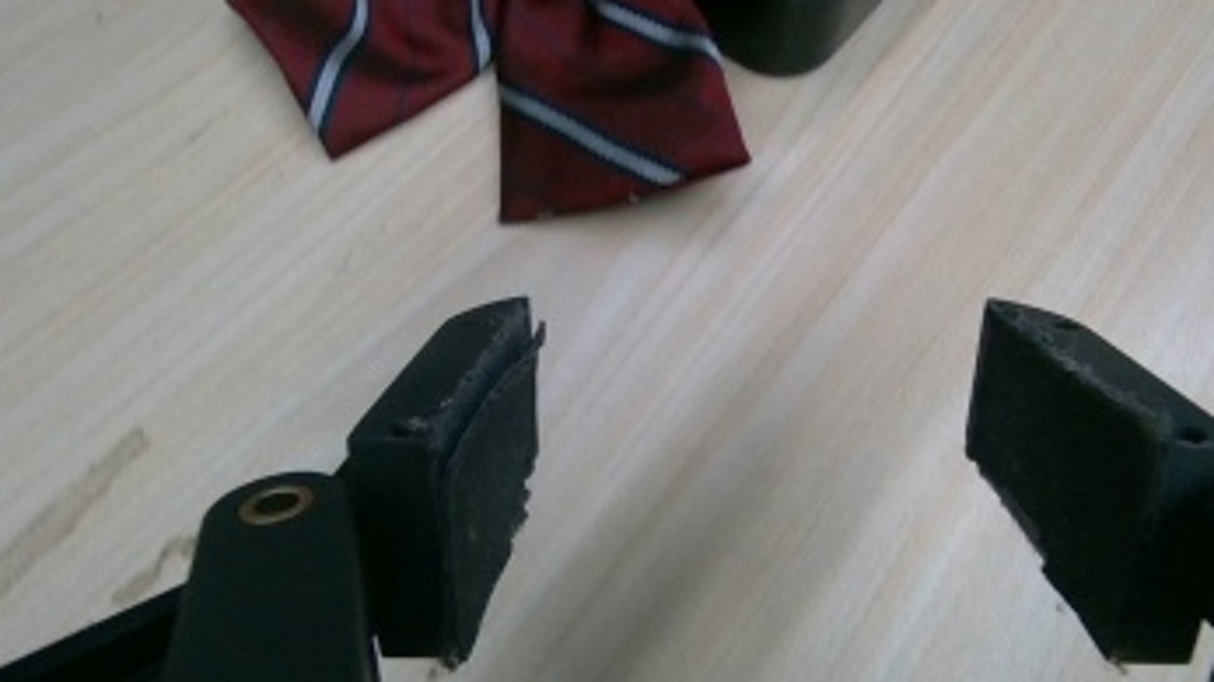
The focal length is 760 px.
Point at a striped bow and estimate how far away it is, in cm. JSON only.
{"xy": [509, 33], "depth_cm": 19.9}
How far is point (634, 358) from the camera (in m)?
0.18
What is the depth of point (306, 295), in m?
0.18
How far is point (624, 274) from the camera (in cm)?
18.5
